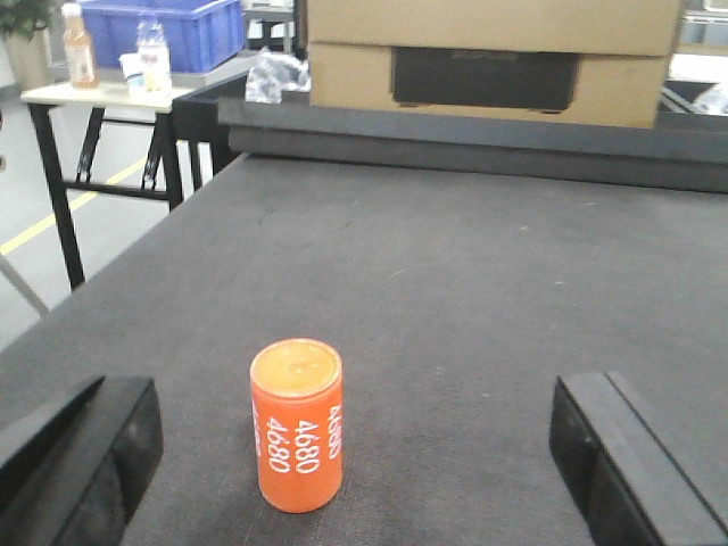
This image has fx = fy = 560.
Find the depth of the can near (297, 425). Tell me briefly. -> It's 0.276m away.
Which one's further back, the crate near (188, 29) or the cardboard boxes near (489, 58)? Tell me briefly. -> That would be the crate.
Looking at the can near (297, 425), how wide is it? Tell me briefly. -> 0.046m wide.
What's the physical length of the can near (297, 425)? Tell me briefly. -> 0.090m, roughly.
